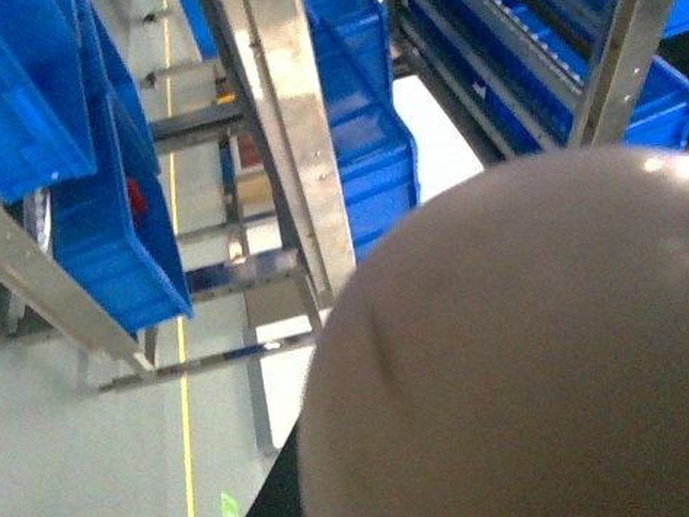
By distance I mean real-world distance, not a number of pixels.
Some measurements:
Q1. What is the direct line distance between the point at (5, 144) and the point at (54, 236)? Round it. Say it as you would aloud.
A1. twenty-eight centimetres

Q2. What's the depth to the point at (123, 322)? Round it. Say it as you would aloud.
A2. one hundred thirty centimetres

Q3. How far is the point at (123, 322) away from the point at (9, 155)? Round it. Say it as you would aloud.
A3. fifty-one centimetres

